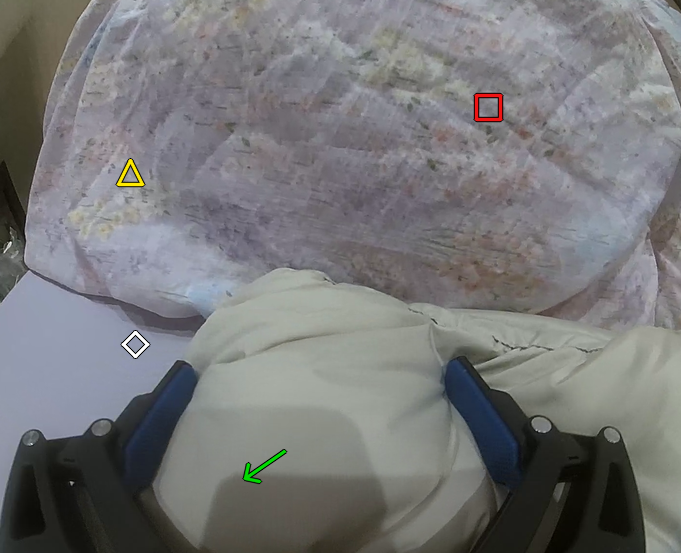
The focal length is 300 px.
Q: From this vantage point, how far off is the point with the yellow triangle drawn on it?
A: 5.5 inches
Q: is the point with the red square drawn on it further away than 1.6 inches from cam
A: yes
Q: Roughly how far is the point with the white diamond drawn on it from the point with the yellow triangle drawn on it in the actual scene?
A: 4.4 inches
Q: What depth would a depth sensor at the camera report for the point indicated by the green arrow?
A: 2.7 inches
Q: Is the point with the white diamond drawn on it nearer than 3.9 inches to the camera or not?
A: no
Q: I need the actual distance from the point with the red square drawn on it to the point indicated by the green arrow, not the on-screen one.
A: 6.2 inches
